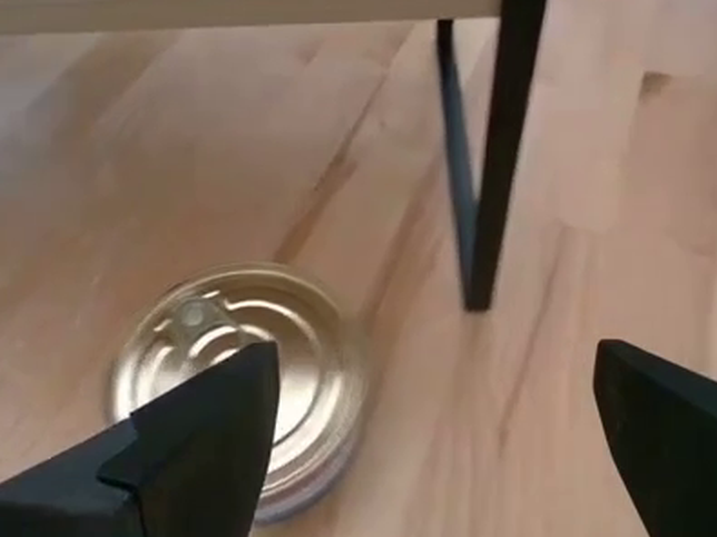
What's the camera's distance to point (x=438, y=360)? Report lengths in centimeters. 24.4
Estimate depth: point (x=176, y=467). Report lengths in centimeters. 6.8
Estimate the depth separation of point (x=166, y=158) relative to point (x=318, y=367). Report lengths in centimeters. 12.3
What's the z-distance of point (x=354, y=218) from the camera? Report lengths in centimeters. 29.2
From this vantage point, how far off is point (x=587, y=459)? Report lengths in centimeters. 21.7
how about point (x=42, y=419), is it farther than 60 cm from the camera no
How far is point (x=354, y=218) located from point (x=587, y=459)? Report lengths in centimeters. 15.0
